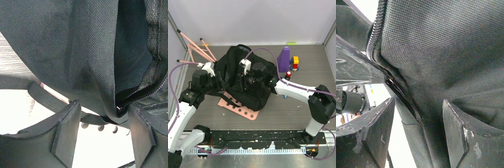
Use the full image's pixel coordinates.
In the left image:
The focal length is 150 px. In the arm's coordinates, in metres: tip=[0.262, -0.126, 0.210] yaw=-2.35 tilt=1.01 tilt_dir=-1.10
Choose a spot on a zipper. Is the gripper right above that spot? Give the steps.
Zipper: pixel (164, 70)
Spot straight below the gripper: (103, 103)
Error right in the image ~ 0.036 m
Error up in the image ~ 0.029 m
Image right, in the arm's axes = (cos(yaw), sin(yaw)) = (cos(-2.35), sin(-2.35)) = (-0.703, -0.711)
Image up, in the arm's axes = (-sin(yaw), cos(yaw)) = (0.711, -0.703)
Move = error right * image right + error up * image up = 0.036 * (-0.703, -0.711) + 0.029 * (0.711, -0.703) = (-0.005, -0.046) m
Target = tip + move = (0.262, -0.126) + (-0.005, -0.046) = (0.257, -0.172) m
Length of the move = sqrt((-0.005)**2 + (-0.046)**2) = 0.046 m
Lined up (within 0.02 m)? 0.046 >= 0.02, so no
